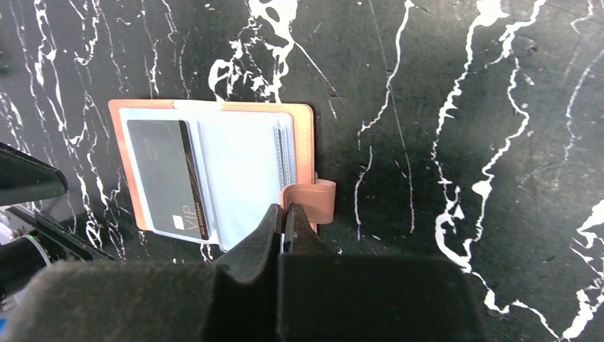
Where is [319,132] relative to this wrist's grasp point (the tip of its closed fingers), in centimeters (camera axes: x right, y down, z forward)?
(1.7, -3.9, 1.1)

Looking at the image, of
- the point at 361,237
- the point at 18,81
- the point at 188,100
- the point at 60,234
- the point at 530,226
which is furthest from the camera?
the point at 60,234

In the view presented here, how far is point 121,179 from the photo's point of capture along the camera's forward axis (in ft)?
0.885

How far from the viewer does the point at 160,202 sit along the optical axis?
232 millimetres

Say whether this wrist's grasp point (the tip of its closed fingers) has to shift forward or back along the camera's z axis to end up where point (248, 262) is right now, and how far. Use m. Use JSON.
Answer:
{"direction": "back", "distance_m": 0.072}

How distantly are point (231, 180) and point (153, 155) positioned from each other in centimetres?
6.9

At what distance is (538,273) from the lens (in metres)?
0.132

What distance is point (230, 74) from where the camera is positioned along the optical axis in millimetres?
175

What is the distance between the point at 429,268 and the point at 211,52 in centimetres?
17.7

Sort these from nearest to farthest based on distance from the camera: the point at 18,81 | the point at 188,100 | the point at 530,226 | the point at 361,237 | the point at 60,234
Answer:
the point at 530,226 < the point at 361,237 < the point at 188,100 < the point at 18,81 < the point at 60,234

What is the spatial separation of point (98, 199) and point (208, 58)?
0.697 feet

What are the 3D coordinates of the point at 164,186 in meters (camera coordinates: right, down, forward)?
(-0.100, 0.009, 0.223)

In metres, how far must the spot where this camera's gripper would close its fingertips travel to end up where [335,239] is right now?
0.044

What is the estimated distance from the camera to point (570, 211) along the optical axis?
119 millimetres

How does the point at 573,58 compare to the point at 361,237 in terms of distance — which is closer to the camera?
the point at 573,58

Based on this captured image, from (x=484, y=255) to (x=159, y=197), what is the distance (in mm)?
212

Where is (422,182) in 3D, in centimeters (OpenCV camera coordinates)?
(5.6, 0.4, 14.3)

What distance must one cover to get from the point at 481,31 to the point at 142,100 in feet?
0.669

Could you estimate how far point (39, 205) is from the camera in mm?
388

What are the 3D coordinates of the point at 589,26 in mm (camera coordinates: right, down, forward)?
(94, -48, 100)

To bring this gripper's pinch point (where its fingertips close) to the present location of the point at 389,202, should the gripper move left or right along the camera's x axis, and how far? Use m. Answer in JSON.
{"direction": "right", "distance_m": 0.052}

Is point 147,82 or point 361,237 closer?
point 361,237

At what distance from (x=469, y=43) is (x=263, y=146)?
10.7 cm

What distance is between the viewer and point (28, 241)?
0.389m

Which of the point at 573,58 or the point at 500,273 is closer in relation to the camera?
the point at 573,58

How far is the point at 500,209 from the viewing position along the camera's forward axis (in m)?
0.131

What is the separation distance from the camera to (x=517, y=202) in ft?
0.417
